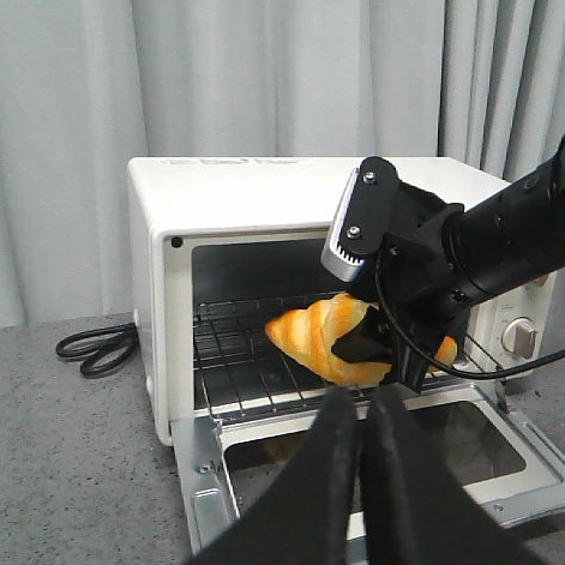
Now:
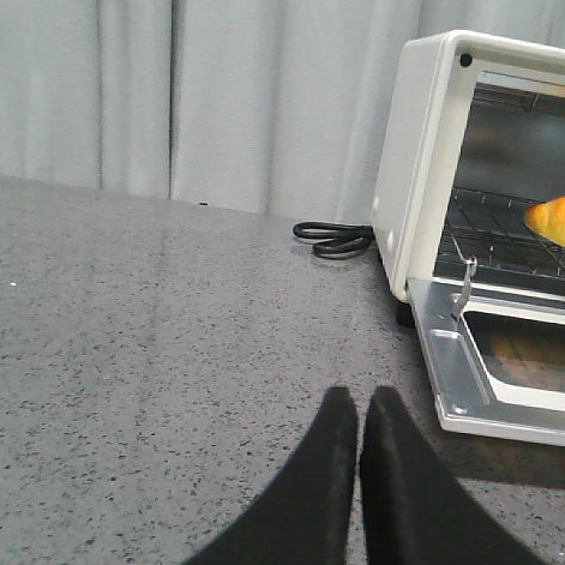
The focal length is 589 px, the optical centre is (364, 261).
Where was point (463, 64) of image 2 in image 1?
[175, 245]
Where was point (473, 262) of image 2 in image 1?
[219, 420]
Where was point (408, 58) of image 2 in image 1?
[132, 187]
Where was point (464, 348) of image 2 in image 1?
[224, 503]
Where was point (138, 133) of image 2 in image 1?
out of view
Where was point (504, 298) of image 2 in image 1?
[261, 414]
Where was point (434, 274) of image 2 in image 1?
[196, 407]
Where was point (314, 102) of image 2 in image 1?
[49, 206]
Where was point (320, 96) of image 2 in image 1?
[55, 199]
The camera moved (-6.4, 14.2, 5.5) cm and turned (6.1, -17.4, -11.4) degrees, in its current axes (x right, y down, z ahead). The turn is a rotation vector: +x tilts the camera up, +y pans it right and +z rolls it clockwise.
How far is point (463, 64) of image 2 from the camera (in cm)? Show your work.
Same point in image 1: (175, 245)
Lens distortion: small
Without the rotation = (175, 245) rotated by (-6.1, 17.4, 11.4) degrees = (359, 289)
Shift in y = 289 - 64 = 225 px
Pixels from centre = 289 - 261 = 28 px
Depth = (focal length * move down - pixels from centre * move ahead) / shift = (589 * 14.2 - 28 * 5.5) / 225 = (8363.8 - 154) / 225 = 8209.8 / 225 = 36.5 cm
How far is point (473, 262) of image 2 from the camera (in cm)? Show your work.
Same point in image 1: (219, 420)
Lens distortion: small
Without the rotation = (219, 420) rotated by (-6.1, 17.4, 11.4) degrees = (363, 468)
Shift in y = 468 - 262 = 206 px
Pixels from centre = 468 - 261 = 207 px
Depth = (focal length * move down - pixels from centre * move ahead) / shift = (589 * 14.2 - 207 * 5.5) / 206 = (8363.8 - 1138.5) / 206 = 7225.3 / 206 = 35.1 cm
